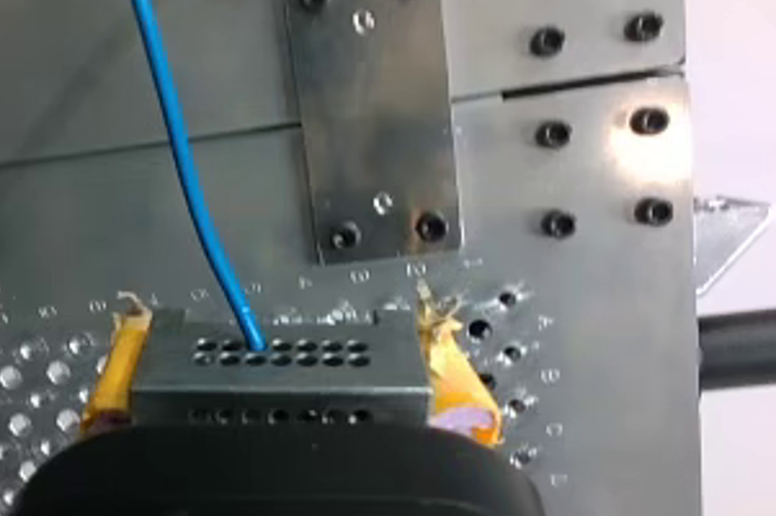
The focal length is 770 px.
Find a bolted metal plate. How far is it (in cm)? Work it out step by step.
Location: (367, 32)
Opposite edges: (302, 123), (448, 109)
Apparent size = √((448 − 302)² + (123 − 109)²) = 147 px
Actual size ≈ 5.1 cm
Depth = focal length × actual size ÷ apparent size = 770 × 5.1 ÷ 147 = 26.7 cm
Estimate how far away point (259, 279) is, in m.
0.287
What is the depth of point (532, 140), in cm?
27.7
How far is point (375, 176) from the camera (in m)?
0.277
